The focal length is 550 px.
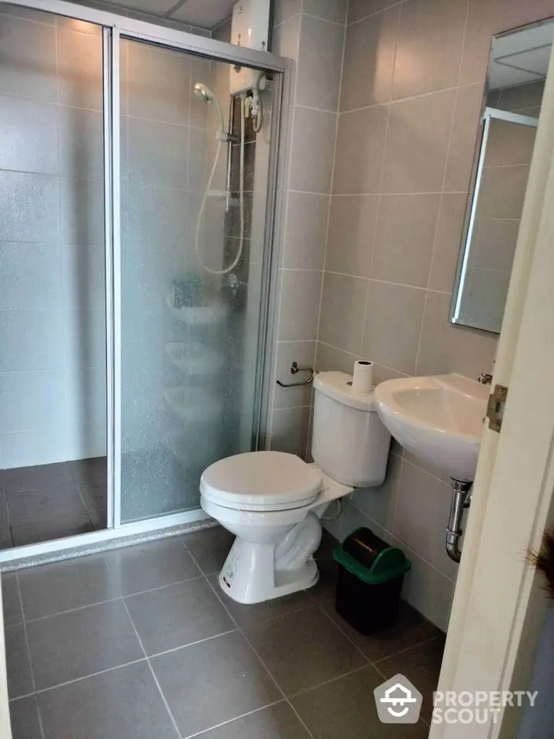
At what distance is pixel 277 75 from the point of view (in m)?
2.21

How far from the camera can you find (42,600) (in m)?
1.97

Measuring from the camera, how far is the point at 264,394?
2.52m

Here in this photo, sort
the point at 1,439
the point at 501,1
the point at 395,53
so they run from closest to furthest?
the point at 501,1 < the point at 395,53 < the point at 1,439

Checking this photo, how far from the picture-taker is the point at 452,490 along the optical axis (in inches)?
68.4

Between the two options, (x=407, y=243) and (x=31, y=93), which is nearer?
(x=407, y=243)

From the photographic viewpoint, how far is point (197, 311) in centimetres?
229

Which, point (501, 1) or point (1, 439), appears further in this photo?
point (1, 439)

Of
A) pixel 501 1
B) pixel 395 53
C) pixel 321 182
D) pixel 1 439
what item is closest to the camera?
pixel 501 1

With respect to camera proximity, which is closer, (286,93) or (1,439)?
(286,93)

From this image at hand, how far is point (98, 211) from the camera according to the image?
2766mm

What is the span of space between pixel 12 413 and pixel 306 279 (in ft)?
5.46

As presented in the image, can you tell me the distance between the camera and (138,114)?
6.57 feet

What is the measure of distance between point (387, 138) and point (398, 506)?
4.54 feet

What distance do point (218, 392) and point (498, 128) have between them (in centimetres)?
148

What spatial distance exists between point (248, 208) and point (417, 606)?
1.70 m

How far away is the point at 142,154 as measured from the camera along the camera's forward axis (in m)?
2.04

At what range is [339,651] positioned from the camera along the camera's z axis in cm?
185

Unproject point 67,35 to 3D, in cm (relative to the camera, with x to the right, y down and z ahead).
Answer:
(-95, -151, 250)

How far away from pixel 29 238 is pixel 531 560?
2.56m

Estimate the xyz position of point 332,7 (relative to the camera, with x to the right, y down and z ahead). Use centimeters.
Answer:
(22, -142, 216)

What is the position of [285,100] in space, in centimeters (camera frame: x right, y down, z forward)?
(3, -108, 222)

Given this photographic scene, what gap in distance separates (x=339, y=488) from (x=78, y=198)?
1.87m
